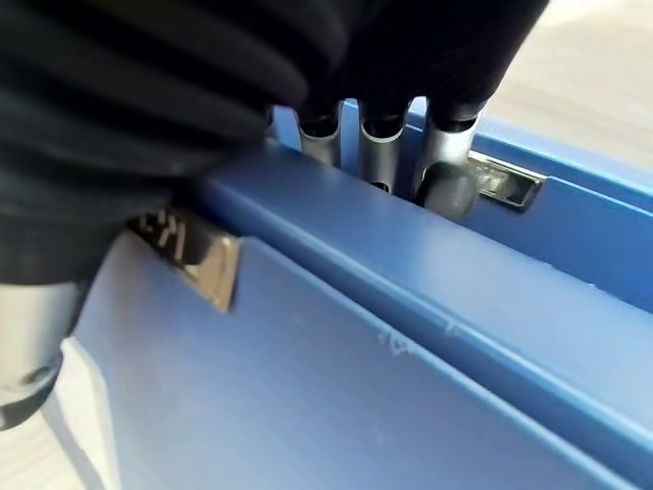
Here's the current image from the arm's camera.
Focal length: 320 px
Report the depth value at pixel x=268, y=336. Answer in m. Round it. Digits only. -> 0.07
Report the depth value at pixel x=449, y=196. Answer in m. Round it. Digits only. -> 0.09
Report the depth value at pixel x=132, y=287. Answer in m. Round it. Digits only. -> 0.10
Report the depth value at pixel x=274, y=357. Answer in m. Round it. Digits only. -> 0.08
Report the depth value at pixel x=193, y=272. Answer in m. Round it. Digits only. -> 0.08
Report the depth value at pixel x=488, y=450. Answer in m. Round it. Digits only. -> 0.06
